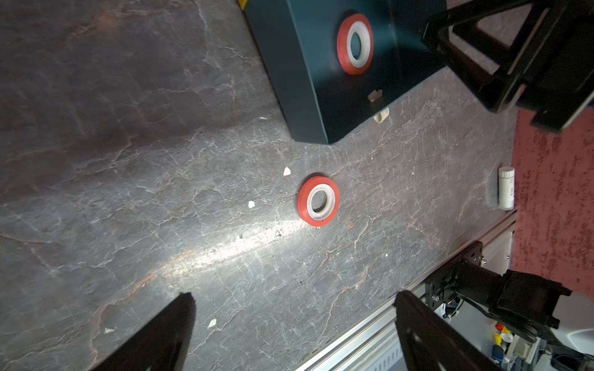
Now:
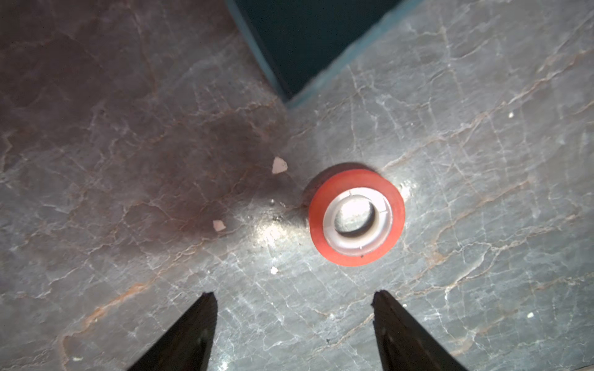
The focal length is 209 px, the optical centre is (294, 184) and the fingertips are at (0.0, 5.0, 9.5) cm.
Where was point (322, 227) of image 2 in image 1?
[306, 205]
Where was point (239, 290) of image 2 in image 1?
[255, 249]
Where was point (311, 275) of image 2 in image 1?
[296, 236]
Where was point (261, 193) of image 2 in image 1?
[276, 186]
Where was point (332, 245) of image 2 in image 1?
[309, 214]
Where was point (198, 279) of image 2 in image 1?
[232, 242]
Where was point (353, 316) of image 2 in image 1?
[314, 262]
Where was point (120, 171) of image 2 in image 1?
[201, 167]
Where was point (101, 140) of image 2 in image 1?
[195, 148]
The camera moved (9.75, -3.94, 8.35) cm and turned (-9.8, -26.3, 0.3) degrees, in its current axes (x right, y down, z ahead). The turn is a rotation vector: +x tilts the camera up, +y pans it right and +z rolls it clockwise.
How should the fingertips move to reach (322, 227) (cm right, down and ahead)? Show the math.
Same point in image 1: (306, 205)
Lens distortion: small
With the camera's turn undone = (306, 205) rotated by (9.8, 26.3, -0.3) degrees = (413, 169)
Disparity in x = 413 - 322 = 91 px
Pixels from centre = 413 - 294 = 119 px
Depth = (focal length * move right - pixels from centre * move ahead) / disparity = (209 * 9.75 - 119 * 8.35) / 91 = (2037.75 - 993.65) / 91 = 1044.1 / 91 = 11.5 cm
Right of the camera: about 1.5 cm
Down from the camera: about 2.2 cm
From the fingertips = (right, down, depth) - fingertips = (1.5, 2.2, 11.5) - (0.0, 5.0, 9.5) = (1.5, -2.8, 2.0) cm
Would closing now pinch that exact spot? no
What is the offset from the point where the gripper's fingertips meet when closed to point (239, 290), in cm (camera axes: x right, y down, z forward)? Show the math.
Same point in image 1: (255, 249)
Lens distortion: small
With the camera's turn undone = (255, 249) rotated by (9.8, 26.3, -0.3) degrees = (353, 212)
Disparity in x = 353 - 239 = 114 px
Pixels from centre = 353 - 294 = 59 px
Depth = (focal length * move right - pixels from centre * move ahead) / disparity = (209 * 9.75 - 59 * 8.35) / 114 = (2037.75 - 492.65) / 114 = 1545.1 / 114 = 13.6 cm
Right of the camera: about -3.6 cm
Down from the camera: about 6.5 cm
From the fingertips = (right, down, depth) - fingertips = (-3.6, 6.5, 13.6) - (0.0, 5.0, 9.5) = (-3.6, 1.5, 4.1) cm
Would closing now pinch that exact spot? no
